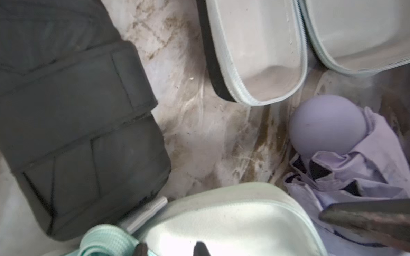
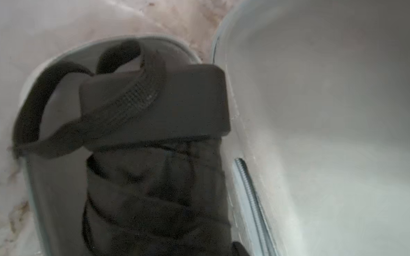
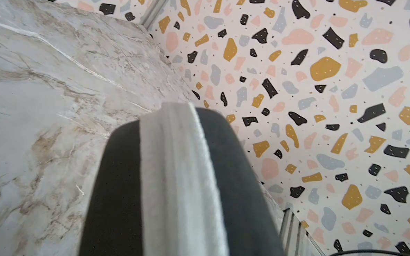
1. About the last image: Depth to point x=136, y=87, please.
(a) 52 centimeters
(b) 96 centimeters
(a) 52 centimeters
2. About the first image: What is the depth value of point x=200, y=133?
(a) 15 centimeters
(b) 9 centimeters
(a) 15 centimeters
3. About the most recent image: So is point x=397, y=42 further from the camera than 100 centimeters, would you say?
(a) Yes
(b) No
(b) No
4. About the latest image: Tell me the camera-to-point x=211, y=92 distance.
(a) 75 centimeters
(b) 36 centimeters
(a) 75 centimeters
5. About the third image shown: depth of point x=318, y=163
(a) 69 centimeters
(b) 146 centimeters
(a) 69 centimeters
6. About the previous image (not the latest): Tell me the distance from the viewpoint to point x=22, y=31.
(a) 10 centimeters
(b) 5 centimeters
(a) 10 centimeters
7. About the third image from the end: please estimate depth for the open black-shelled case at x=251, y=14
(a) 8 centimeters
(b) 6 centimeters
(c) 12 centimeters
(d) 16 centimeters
(d) 16 centimeters
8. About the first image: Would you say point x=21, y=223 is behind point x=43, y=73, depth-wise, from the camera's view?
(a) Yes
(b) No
(a) Yes
